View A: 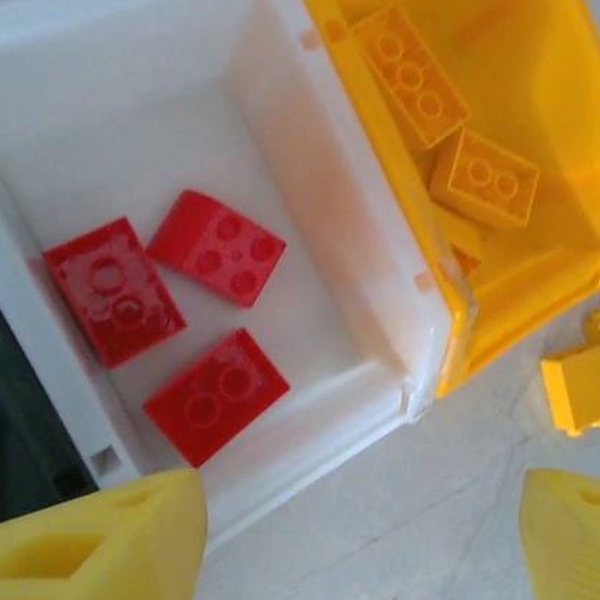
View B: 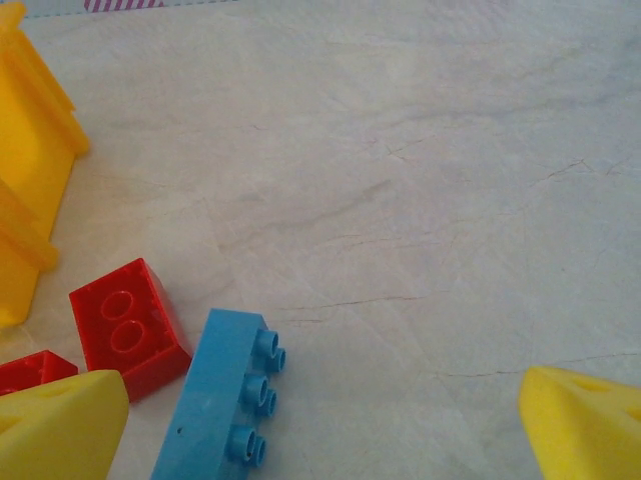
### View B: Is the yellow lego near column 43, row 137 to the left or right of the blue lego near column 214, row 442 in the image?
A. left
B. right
A. left

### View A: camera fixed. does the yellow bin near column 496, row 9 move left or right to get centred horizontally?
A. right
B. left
B. left

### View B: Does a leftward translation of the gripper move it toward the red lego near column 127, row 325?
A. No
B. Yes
B. Yes

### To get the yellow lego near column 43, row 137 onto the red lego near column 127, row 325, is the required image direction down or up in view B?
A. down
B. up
A. down

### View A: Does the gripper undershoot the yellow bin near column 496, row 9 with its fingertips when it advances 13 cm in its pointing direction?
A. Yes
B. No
A. Yes

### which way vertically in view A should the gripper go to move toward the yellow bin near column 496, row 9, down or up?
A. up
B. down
A. up

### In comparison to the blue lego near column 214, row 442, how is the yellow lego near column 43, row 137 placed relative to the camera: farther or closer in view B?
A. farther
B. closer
A. farther

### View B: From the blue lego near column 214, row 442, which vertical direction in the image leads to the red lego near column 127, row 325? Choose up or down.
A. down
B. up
B. up

